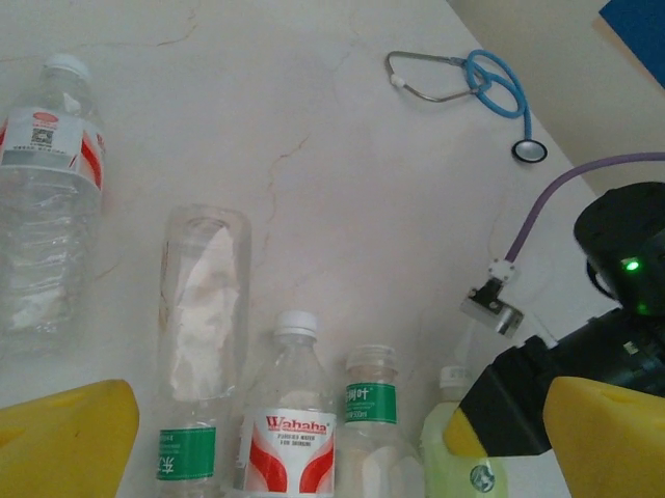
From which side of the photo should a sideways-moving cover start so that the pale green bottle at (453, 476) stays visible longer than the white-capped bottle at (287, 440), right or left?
Left.

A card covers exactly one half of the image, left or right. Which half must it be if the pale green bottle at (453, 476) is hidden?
Right.

